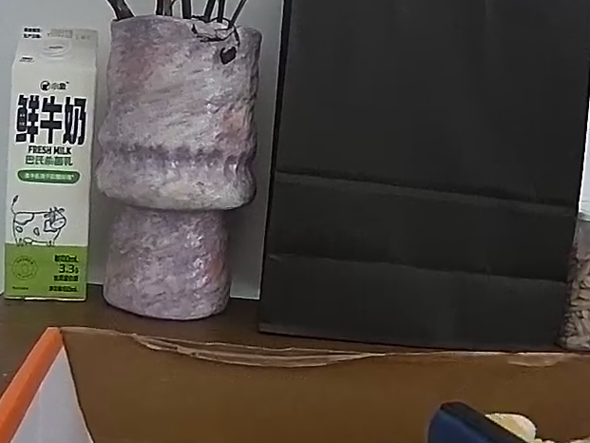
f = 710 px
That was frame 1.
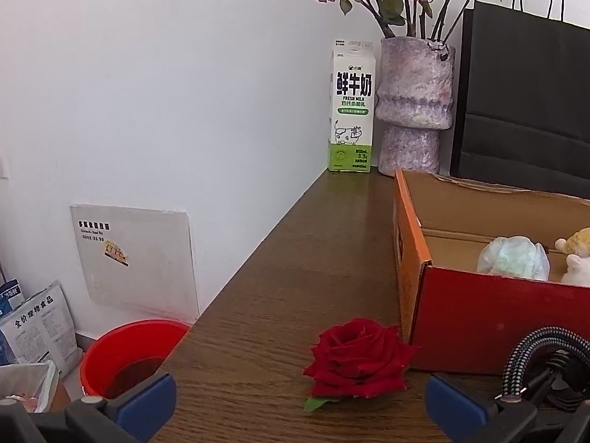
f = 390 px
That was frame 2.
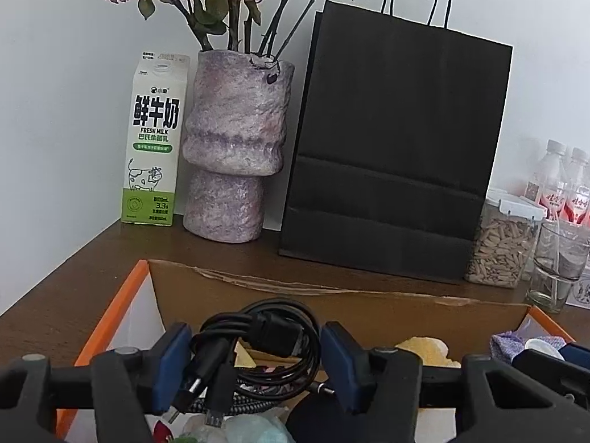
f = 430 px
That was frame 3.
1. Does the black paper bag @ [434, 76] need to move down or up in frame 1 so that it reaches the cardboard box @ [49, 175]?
down
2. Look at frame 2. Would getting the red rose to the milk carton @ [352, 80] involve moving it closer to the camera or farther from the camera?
farther
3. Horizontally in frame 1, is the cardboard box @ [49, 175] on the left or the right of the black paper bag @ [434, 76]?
left
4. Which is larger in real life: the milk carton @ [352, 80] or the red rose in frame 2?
the milk carton
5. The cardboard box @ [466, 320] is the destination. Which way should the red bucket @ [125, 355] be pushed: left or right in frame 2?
right
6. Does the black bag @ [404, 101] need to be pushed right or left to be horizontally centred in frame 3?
left
